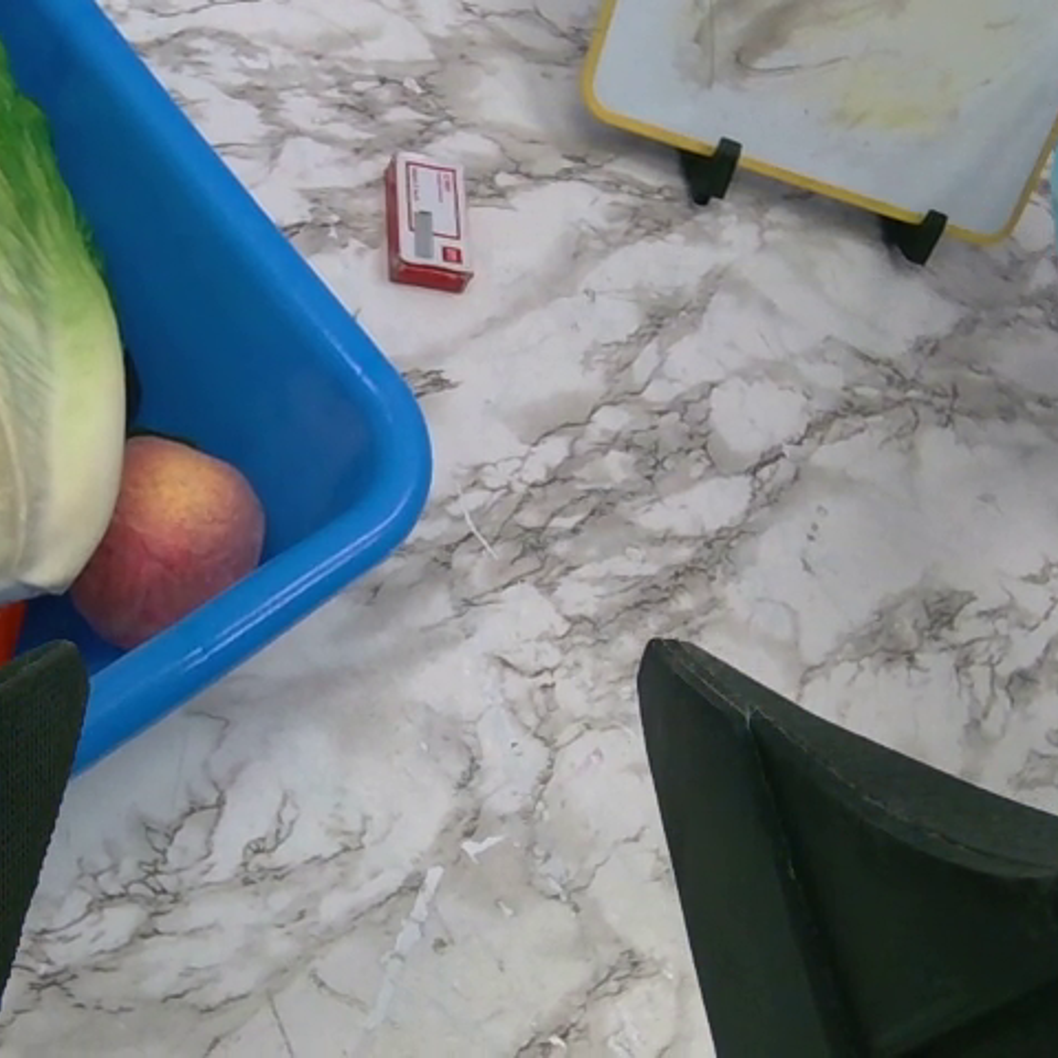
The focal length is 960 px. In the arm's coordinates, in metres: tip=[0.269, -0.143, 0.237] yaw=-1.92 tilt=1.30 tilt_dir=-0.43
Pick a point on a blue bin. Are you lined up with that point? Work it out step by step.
Blue bin: pixel (278, 391)
Where the gripper would land if it went straight down: (189, 831)
Offset right in the picture: about 0.006 m
Offset up in the picture: about 0.129 m
Picture right, in the arm's axes = (cos(yaw), sin(yaw)) = (cos(-1.92), sin(-1.92)) = (-0.342, -0.940)
Picture up, in the arm's axes = (-sin(yaw), cos(yaw)) = (0.940, -0.342)
Move = offset right * picture right + offset up * picture up = 0.006 * (-0.342, -0.940) + 0.129 * (0.940, -0.342) = (0.119, -0.050) m
New position = tip + move = (0.269, -0.143) + (0.119, -0.050) = (0.388, -0.193) m
Distance to move = sqrt(0.119^2 + (-0.050)^2) = 0.129 m
Lined up (within 0.02 m)? 0.129 >= 0.02, so no
